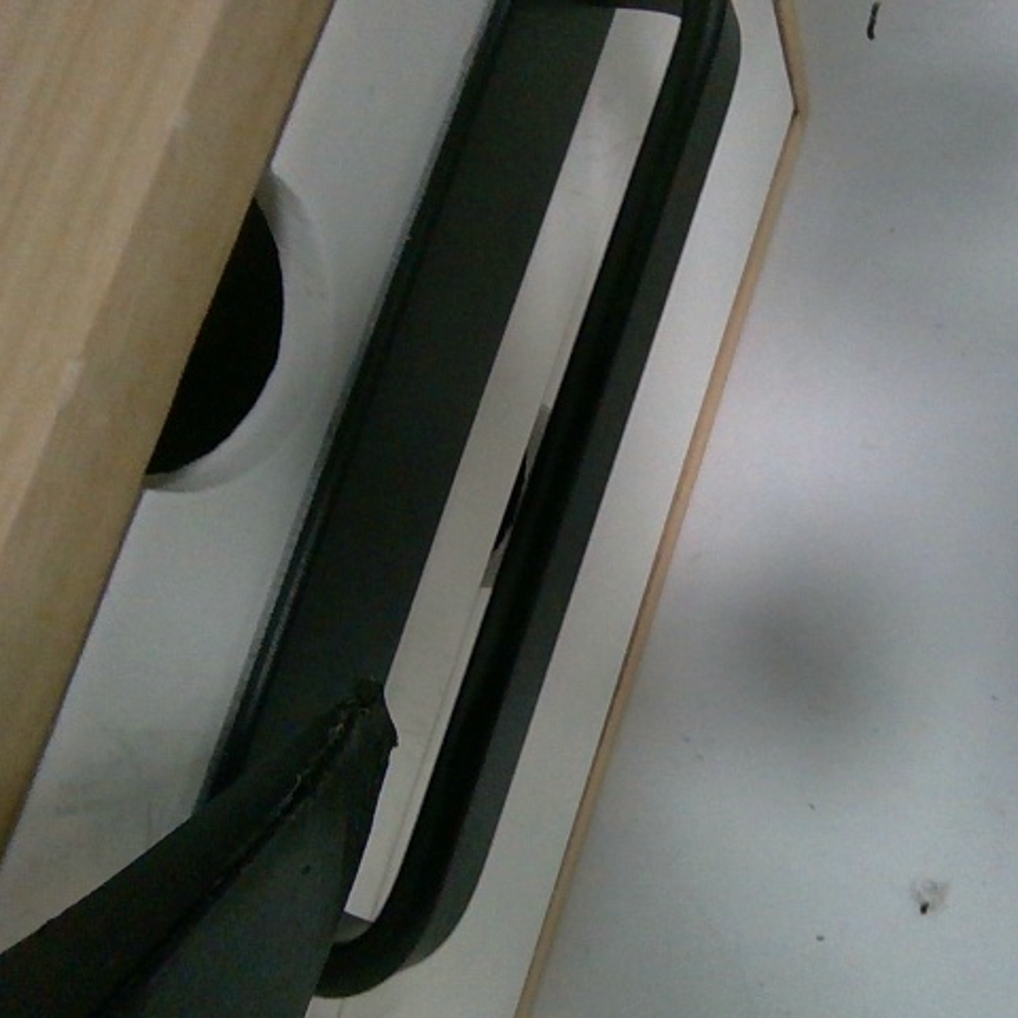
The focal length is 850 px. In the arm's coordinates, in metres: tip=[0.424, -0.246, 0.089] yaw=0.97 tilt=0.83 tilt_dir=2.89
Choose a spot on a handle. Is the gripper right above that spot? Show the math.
Handle: at (573, 423)
Going straight down, the gripper lands at: (853, 721)
Gap right in the picture ≈ -0.022 m
Gap up in the picture ≈ 0.039 m
Picture right, in the arm's axes = (cos(yaw), sin(yaw)) = (cos(0.97), sin(0.97)) = (0.565, 0.825)
Picture up, in the arm's axes = (-sin(yaw), cos(yaw)) = (-0.825, 0.565)
Move = gap right * picture right + gap up * picture up = -0.022 * (0.565, 0.825) + 0.039 * (-0.825, 0.565) = (-0.045, 0.004) m
New position = tip + move = (0.424, -0.246) + (-0.045, 0.004) = (0.379, -0.242) m
Length of the move = sqrt((-0.045)^2 + 0.004^2) = 0.045 m
Lined up (within 0.02 m)? 0.045 >= 0.02, so no
